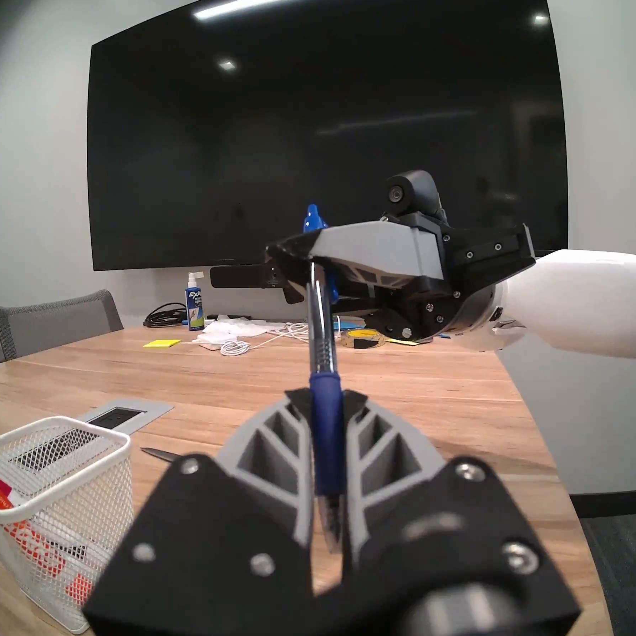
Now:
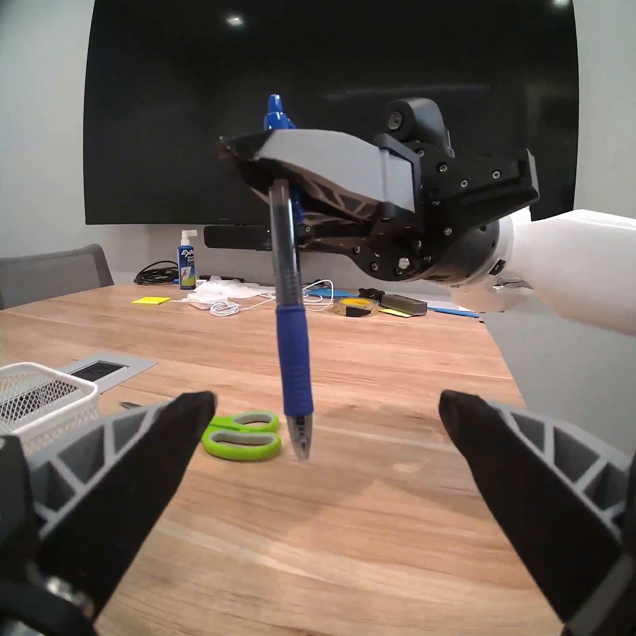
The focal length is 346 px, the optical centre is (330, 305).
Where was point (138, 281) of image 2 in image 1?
[147, 324]
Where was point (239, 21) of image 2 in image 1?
[232, 65]
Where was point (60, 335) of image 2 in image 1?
[76, 383]
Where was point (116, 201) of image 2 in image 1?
[123, 245]
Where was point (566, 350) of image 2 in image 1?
[575, 365]
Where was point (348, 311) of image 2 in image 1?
[356, 343]
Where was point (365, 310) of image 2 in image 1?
[372, 341]
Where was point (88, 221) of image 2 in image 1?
[96, 267]
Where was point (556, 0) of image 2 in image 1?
[536, 19]
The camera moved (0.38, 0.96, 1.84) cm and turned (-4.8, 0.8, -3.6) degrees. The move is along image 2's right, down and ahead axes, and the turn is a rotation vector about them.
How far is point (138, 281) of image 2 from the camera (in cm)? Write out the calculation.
Same point in image 1: (147, 324)
Lens distortion: too large to triangulate
Estimated depth: about 118.8 cm
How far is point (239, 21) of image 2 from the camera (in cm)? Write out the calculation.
Same point in image 1: (232, 65)
Lens distortion: too large to triangulate
Estimated depth: about 96.6 cm
